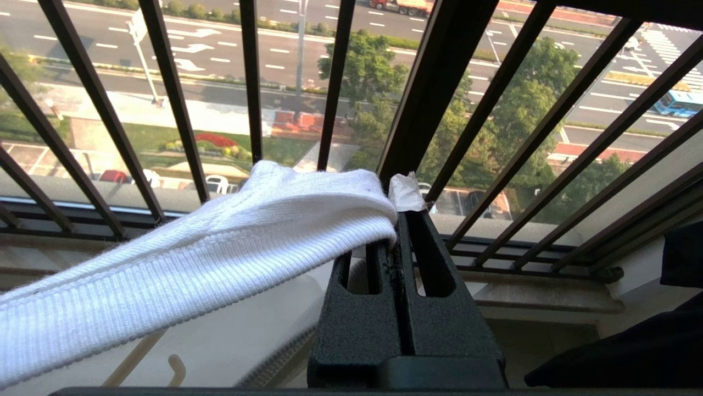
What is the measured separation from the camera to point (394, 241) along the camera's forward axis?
0.306 feet

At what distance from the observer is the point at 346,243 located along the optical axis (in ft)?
0.29

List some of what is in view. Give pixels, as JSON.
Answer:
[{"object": "T-shirt", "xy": [219, 247]}]
